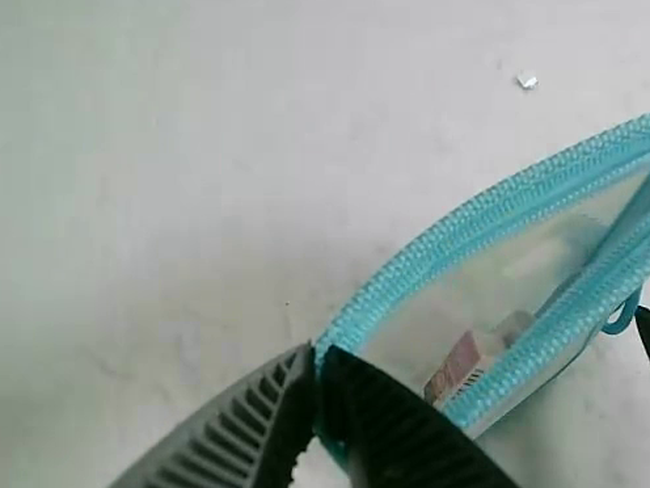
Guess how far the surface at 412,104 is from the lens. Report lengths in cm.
Its depth is about 36.1 cm.
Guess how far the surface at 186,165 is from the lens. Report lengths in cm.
Its depth is about 35.7 cm.
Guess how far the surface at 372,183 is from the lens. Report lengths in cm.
Its depth is about 34.4 cm.
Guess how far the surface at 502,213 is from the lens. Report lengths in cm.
Its depth is about 14.1 cm.
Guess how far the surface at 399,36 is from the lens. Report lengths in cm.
Its depth is about 37.9 cm.
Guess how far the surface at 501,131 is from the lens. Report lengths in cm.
Its depth is about 35.0 cm.
